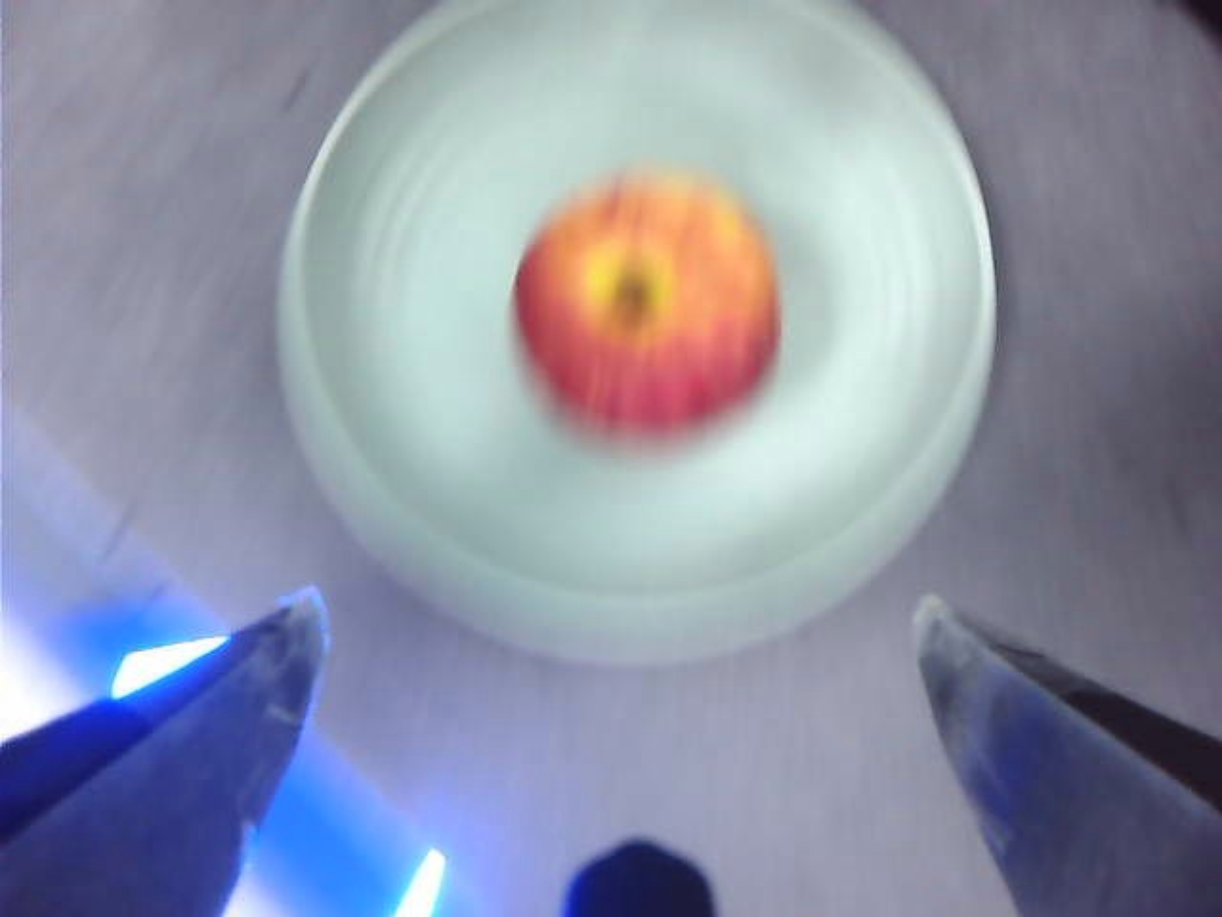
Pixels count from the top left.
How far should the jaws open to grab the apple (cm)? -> It's about 6.2 centimetres across.
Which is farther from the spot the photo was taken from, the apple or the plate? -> Farther: the plate
